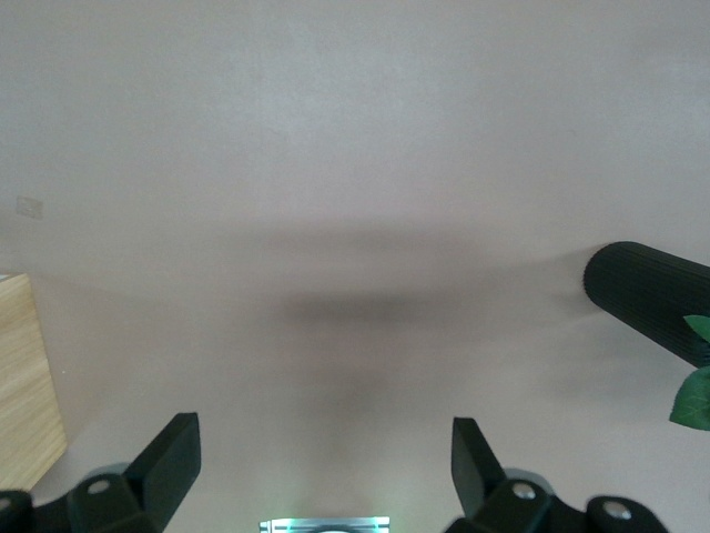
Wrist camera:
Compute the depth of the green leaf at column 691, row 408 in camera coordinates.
32.5 cm.
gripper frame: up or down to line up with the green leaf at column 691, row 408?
Down.
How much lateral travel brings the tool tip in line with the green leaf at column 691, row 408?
Right: 26.8 cm.
